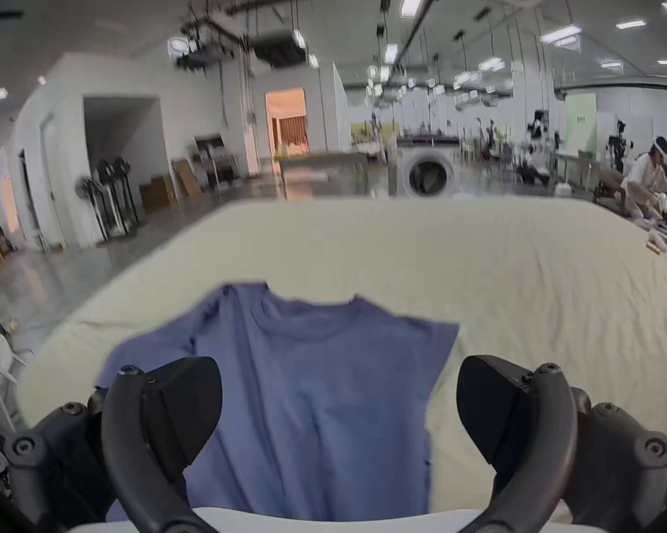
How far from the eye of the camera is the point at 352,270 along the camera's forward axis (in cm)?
52.0

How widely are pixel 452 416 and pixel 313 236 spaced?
0.572 metres

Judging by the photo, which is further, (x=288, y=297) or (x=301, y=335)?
(x=288, y=297)

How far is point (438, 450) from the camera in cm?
19.6

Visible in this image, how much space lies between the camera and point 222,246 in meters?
0.679

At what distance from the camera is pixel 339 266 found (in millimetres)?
540

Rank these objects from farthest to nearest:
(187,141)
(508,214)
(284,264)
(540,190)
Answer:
(187,141)
(540,190)
(508,214)
(284,264)

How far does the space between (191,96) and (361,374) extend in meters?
6.741

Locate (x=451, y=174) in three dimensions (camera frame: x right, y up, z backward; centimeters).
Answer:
(105.6, 79.9, -195.9)

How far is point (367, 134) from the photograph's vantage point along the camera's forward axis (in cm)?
699.7

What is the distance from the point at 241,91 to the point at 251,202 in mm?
6191

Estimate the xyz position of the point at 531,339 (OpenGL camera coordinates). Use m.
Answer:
(0.297, -0.120, -0.292)

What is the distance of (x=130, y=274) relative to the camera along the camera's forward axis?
1.760 ft

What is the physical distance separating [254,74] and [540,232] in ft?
25.054

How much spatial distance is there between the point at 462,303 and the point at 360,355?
209mm

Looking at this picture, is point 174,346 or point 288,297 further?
point 288,297

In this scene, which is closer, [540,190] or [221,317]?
[221,317]

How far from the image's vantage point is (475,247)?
0.567m

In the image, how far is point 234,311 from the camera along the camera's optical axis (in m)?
0.395

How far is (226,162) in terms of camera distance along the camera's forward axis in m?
5.587

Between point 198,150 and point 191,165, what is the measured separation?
1.499 feet

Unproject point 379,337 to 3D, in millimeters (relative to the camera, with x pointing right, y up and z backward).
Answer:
(63, -99, -335)

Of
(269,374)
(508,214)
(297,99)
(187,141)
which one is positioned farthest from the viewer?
(297,99)
